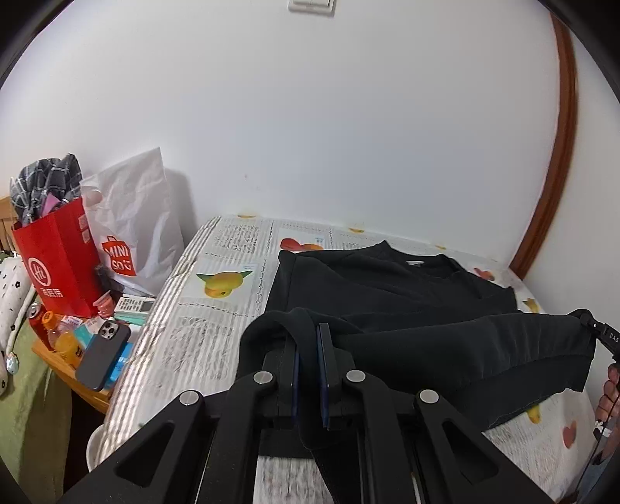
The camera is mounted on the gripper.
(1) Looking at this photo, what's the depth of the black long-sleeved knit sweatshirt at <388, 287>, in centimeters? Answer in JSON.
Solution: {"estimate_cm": 36.7}
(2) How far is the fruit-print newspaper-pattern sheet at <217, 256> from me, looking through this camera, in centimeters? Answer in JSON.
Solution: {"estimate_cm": 38.5}
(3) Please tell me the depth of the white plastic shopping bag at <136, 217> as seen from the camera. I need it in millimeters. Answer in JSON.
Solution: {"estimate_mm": 380}
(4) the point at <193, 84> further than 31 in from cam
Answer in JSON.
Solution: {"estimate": false}
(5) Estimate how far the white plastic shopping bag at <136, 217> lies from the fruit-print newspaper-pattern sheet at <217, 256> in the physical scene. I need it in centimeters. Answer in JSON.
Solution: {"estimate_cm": 20.6}
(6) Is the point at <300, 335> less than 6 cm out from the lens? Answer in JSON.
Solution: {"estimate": false}
